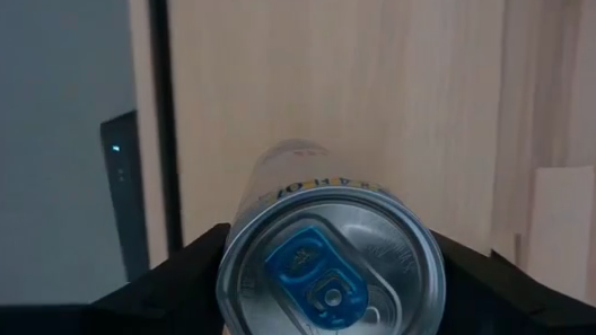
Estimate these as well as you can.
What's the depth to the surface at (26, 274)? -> The surface at (26, 274) sits about 117.6 cm away.
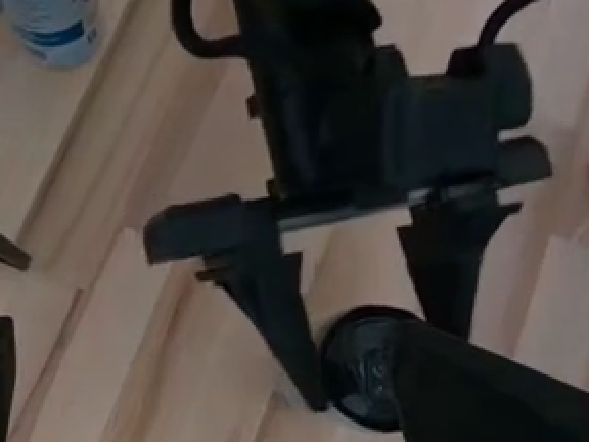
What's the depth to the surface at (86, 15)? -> The surface at (86, 15) sits about 38.2 cm away.
